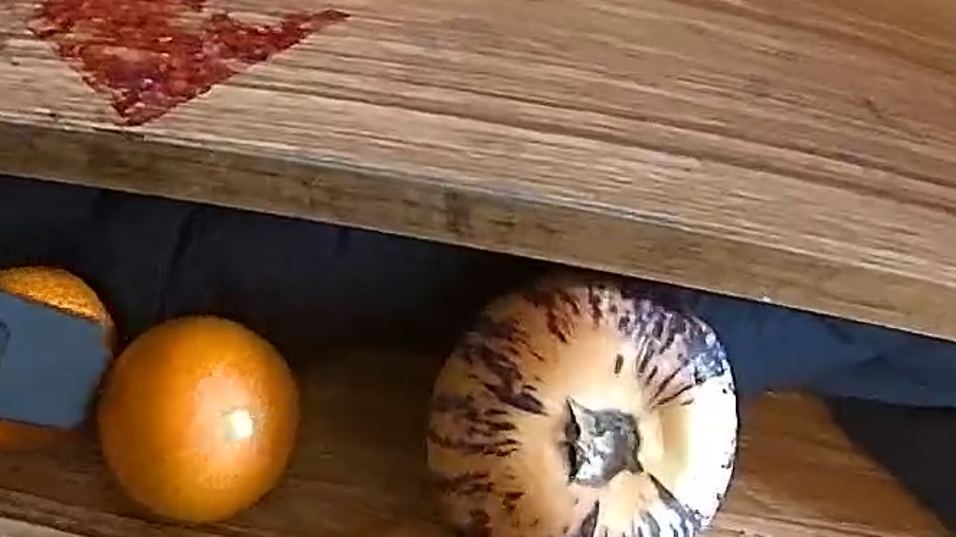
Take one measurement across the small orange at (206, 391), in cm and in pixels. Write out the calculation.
Physical size ≈ 3.3 cm
Opposite edges: (165, 517), (230, 322)
Size in the image = √((230 − 165)² + (517 − 322)²) = 206 px
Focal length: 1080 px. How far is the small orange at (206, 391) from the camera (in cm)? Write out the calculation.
Distance = focal length × physical size ÷ size in the image = 1080 × 3.3 ÷ 206 = 17.3 cm
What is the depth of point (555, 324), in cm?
15.5
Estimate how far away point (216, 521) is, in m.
0.18
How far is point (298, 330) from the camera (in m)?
0.18
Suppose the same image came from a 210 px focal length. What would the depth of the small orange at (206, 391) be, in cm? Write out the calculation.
Distance = focal length × physical size ÷ size in the image = 210 × 3.3 ÷ 206 = 3.4 cm
